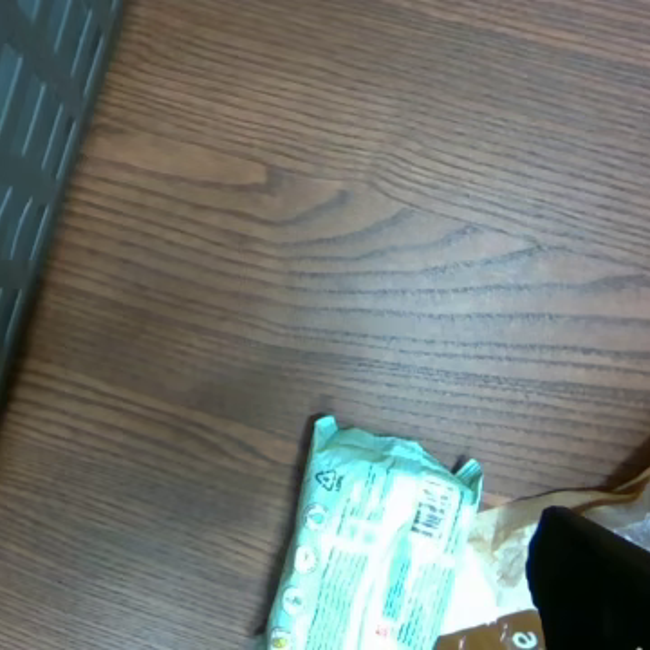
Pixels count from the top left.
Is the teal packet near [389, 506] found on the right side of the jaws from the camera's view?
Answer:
Yes.
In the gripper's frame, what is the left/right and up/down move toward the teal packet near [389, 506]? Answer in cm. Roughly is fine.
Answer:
Right 7 cm, down 11 cm.
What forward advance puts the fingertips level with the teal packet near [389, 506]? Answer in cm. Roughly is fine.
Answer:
13 cm.
